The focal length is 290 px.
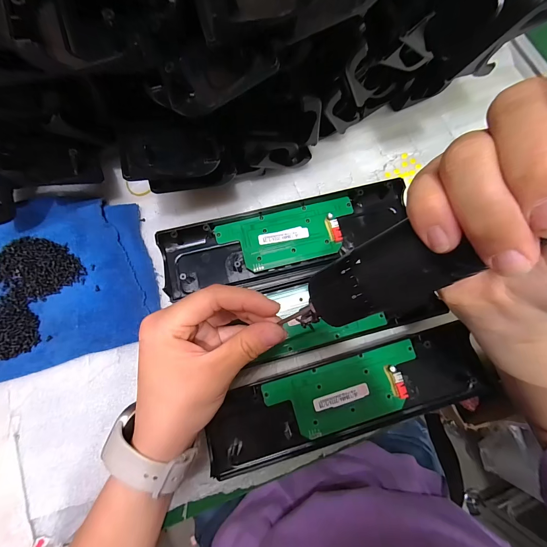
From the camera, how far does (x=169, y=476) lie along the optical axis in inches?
7.01

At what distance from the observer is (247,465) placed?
242 millimetres

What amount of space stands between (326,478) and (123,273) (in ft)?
1.033

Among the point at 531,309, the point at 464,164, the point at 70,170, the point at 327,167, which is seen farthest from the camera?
the point at 327,167

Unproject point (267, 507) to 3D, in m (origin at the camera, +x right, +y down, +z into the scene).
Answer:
(-0.007, 0.268, 0.336)

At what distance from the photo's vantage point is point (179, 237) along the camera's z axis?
0.940 feet

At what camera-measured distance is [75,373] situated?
0.861 feet

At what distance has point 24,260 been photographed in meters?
0.278

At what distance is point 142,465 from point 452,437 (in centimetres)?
114.8

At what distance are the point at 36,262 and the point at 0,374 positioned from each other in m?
0.103

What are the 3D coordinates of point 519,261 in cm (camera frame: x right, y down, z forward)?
(8.1, -0.4, 9.6)

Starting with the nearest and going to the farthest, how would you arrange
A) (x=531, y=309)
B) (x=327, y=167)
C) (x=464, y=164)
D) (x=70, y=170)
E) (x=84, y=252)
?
(x=464, y=164) → (x=531, y=309) → (x=70, y=170) → (x=84, y=252) → (x=327, y=167)

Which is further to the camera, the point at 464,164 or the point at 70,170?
the point at 70,170

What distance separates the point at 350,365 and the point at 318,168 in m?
0.204

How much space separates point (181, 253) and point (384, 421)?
24.3 centimetres

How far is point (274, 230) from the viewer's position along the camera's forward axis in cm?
28.8

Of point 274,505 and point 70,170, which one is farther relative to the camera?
point 274,505

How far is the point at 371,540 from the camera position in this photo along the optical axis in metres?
0.227

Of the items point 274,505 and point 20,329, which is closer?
point 20,329

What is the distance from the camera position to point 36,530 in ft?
0.777

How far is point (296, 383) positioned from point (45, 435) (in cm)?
22.0

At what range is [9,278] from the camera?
10.94 inches

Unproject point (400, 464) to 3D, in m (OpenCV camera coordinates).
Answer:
(0.153, 0.230, 0.352)
